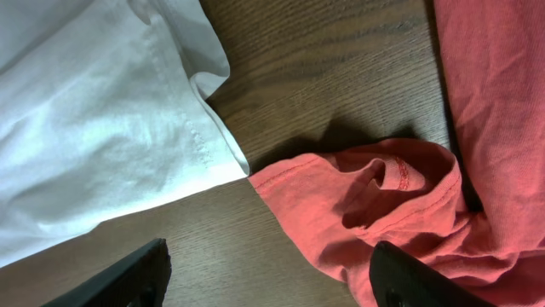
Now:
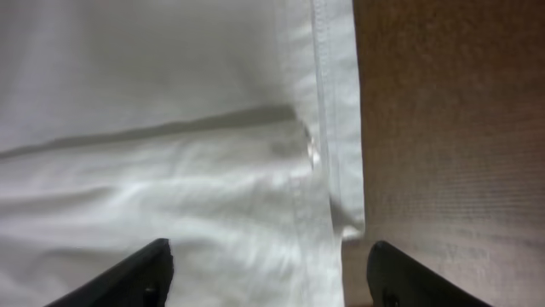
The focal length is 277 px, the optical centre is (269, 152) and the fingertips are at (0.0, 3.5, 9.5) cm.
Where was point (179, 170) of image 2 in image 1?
[56, 79]
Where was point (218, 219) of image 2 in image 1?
[108, 113]
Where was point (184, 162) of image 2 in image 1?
[54, 69]
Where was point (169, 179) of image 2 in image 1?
[54, 92]
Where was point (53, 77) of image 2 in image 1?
out of view
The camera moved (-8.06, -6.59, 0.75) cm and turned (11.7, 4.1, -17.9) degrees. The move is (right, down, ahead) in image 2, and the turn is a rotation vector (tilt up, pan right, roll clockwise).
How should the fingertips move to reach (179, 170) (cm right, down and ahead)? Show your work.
Match in image 1: (56, 79)
Lens distortion: small
With the camera's turn undone = (56, 79) rotated by (-11.7, -4.1, 17.9) degrees = (61, 70)
Disparity in x = 61 − 179 = -118 px
Pixels from centre = 61 − 269 = -208 px
Depth = (focal length × move right − pixels from centre × move ahead) / disparity = (277 × (-8.06) − (-208) × 0.75) / (-118) = (-2232.62 − (-156)) / (-118) = -2076.62 / (-118) = 17.6 cm
Right of the camera = (x − centre x) × depth / focal length = (179 − 269) × 17.6 / 277 = -5.7 cm
Down from the camera = (y − centre y) × depth / focal length = (170 − 152) × 17.6 / 277 = 1.1 cm
From the fingertips = (right, down, depth) − fingertips = (-5.7, 1.1, 17.6) − (0.0, 3.5, 9.5) = (-5.7, -2.4, 8.1) cm
Is that point where the fingertips would close? no
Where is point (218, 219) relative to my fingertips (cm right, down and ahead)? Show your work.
Match in image 1: (108, 113)
Lens distortion: small
With the camera's turn undone = (108, 113) rotated by (-11.7, -4.1, 17.9) degrees = (97, 117)
Disparity in x = 97 − 218 = -121 px
Pixels from centre = 97 − 269 = -172 px
Depth = (focal length × move right − pixels from centre × move ahead) / disparity = (277 × (-8.06) − (-172) × 0.75) / (-121) = (-2232.62 − (-129)) / (-121) = -2103.62 / (-121) = 17.4 cm
Right of the camera = (x − centre x) × depth / focal length = (218 − 269) × 17.4 / 277 = -3.2 cm
Down from the camera = (y − centre y) × depth / focal length = (219 − 152) × 17.4 / 277 = 4.2 cm
From the fingertips = (right, down, depth) − fingertips = (-3.2, 4.2, 17.4) − (0.0, 3.5, 9.5) = (-3.2, 0.7, 7.9) cm
Is that point where the fingertips would close? no
